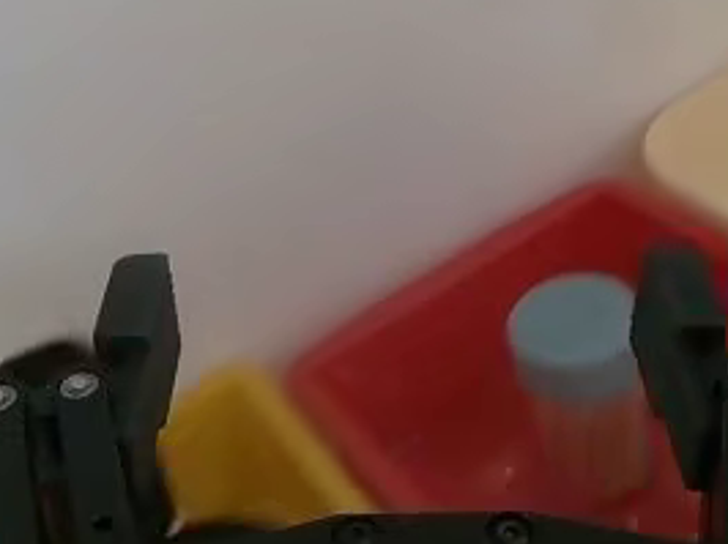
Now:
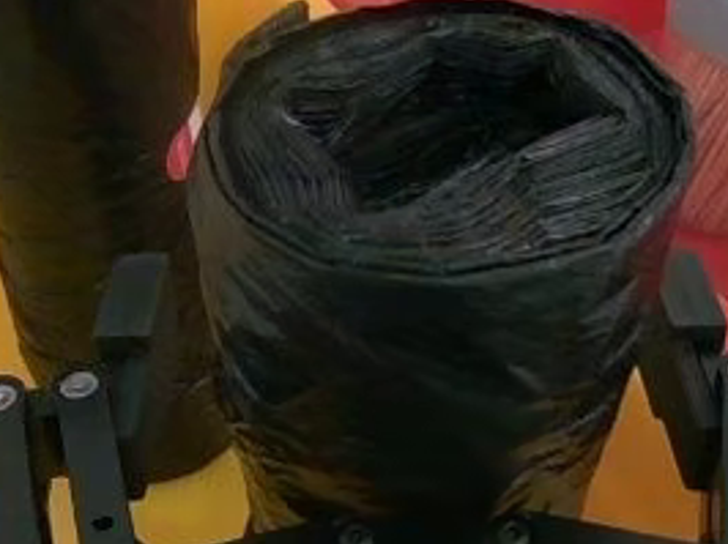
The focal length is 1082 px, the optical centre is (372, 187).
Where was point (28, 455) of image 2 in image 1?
on the gripper
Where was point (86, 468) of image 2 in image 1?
on the gripper
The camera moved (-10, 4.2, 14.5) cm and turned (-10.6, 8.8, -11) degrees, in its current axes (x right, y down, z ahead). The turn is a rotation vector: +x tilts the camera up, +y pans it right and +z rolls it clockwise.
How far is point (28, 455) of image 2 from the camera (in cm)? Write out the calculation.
Match in image 1: it moves with the camera, so can't triangulate
Depth ≈ 14.2 cm
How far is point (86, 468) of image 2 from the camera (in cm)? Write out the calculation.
Match in image 1: it moves with the camera, so can't triangulate
Depth ≈ 13.9 cm
